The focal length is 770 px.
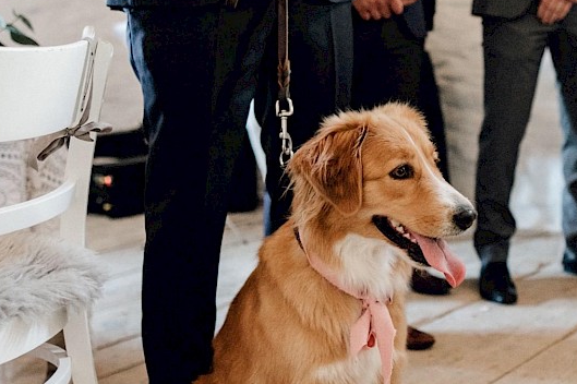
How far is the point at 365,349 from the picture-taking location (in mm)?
1379

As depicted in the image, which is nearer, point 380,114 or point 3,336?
point 3,336

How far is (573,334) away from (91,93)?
163 cm

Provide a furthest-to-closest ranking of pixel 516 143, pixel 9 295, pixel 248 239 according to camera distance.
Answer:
pixel 248 239, pixel 516 143, pixel 9 295

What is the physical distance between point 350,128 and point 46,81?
19.6 inches

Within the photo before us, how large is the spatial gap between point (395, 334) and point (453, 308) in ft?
4.01

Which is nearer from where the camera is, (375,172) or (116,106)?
(375,172)

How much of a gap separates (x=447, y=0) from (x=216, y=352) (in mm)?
2731

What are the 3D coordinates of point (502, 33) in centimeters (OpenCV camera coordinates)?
(74, -55, 267)

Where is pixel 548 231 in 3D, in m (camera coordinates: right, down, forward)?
(1.22, 0.19, 3.55)

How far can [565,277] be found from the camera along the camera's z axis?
2855 millimetres

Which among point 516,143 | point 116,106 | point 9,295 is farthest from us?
point 116,106

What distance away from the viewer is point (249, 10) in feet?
4.72

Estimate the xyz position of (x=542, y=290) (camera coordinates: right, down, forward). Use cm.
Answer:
(92, 36, 272)

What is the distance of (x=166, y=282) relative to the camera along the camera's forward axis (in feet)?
4.81

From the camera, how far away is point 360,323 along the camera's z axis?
135 cm

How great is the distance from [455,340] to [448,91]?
180 centimetres

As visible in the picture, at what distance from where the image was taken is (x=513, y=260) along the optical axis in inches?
123

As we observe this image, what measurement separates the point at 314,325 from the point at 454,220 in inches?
12.0

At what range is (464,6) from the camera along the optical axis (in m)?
3.73

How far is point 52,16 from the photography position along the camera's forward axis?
4.17 m

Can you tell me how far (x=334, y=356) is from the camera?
1349 mm

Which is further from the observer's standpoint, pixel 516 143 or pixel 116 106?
pixel 116 106
